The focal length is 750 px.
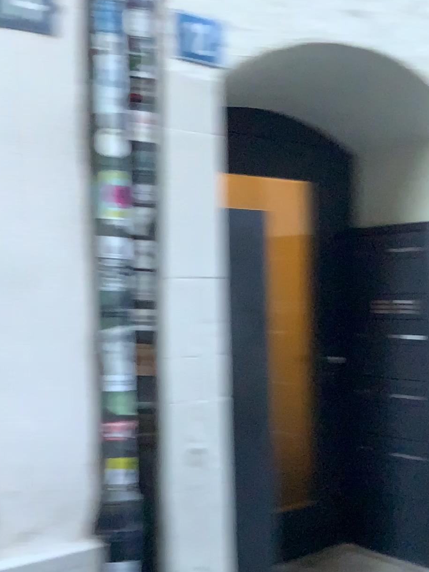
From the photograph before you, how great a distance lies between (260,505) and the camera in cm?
278

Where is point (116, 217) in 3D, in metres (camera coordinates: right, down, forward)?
(-0.33, -0.23, 2.54)

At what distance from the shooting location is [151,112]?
2.64 m

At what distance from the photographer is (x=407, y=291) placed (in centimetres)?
387

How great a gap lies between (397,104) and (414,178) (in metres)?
0.45

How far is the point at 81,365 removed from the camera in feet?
7.77

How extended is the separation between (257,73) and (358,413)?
5.62ft

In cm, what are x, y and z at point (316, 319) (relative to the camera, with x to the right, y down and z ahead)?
(53, 17, 387)

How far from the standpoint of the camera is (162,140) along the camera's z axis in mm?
2558

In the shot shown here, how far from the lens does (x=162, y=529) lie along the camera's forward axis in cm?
247

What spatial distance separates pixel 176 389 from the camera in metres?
2.57

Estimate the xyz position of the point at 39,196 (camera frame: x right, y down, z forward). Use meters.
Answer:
(-0.53, -0.27, 2.28)

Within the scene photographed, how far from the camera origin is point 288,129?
12.0ft

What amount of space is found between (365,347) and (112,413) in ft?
5.23

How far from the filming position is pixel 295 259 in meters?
3.01

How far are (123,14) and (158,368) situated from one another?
1.19 meters

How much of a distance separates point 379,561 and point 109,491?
1855 millimetres

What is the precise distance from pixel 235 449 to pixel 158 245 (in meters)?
0.77
